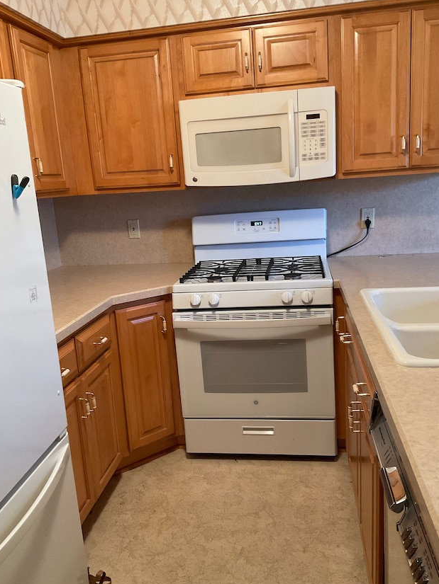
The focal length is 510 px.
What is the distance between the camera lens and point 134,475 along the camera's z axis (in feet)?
7.90

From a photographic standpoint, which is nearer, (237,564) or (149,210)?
(237,564)

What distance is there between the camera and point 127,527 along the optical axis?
204 centimetres

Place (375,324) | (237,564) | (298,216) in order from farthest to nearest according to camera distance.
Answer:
1. (298,216)
2. (237,564)
3. (375,324)

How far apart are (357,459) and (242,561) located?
564 millimetres

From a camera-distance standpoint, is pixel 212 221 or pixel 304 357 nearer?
pixel 304 357

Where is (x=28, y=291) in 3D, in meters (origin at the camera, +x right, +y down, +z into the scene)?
(-0.46, 0.00, 1.22)

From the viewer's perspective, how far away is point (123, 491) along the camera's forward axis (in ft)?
7.47

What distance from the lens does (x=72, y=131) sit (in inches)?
101

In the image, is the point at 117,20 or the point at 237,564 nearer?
the point at 237,564

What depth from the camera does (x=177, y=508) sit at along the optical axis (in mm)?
2135

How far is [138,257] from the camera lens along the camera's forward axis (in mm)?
2962

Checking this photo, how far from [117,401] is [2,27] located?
1619 millimetres

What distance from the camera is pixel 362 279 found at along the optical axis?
2.17 meters

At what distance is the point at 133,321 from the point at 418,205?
5.23 feet

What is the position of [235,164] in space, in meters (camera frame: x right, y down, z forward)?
(0.07, -0.61, 2.41)

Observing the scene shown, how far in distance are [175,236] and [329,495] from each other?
1581 mm

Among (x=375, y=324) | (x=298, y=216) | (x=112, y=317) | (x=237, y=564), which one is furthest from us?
(x=298, y=216)

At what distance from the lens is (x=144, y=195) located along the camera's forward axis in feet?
9.40

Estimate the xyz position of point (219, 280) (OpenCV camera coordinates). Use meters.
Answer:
(0.00, -0.05, 2.30)

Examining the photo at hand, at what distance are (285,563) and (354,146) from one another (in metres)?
1.79

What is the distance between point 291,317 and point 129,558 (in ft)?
3.77

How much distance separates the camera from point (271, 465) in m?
2.42
